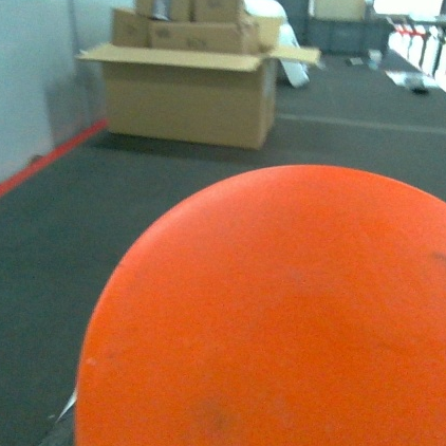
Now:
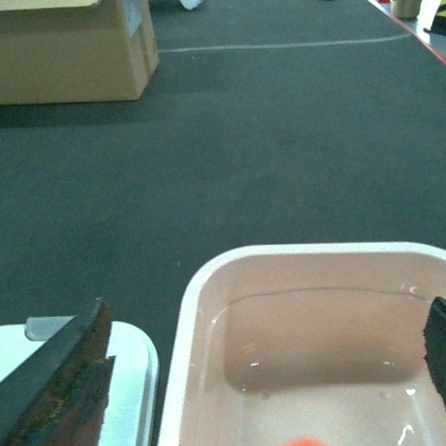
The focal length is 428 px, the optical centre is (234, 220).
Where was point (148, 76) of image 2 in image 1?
[266, 133]
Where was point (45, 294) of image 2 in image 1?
hidden
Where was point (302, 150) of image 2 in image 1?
hidden
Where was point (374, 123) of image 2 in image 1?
out of view
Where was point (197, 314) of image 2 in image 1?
hidden
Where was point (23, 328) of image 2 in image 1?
hidden
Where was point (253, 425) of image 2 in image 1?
hidden
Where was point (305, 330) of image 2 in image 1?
hidden
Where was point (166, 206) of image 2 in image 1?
hidden
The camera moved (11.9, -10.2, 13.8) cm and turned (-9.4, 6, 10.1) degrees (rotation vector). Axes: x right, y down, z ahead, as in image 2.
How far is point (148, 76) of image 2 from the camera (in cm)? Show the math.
In image 1: (266, 133)
Lens distortion: small
Corrected for the turn = (266, 133) rotated by (9.4, -6, -10.1) degrees = (199, 56)
Parallax in x = 199 - 148 = 51 px
Pixels from centre = 199 - 234 = -35 px
Depth = (focal length × move right - pixels from centre × move ahead) / parallax = (428 × 11.9 - (-35) × 13.8) / 51 = (5093.2 - (-483)) / 51 = 5576.2 / 51 = 109.3 cm
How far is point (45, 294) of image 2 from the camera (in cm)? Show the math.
In image 1: hidden, so can't triangulate
Estimated depth ≈ 54.1 cm
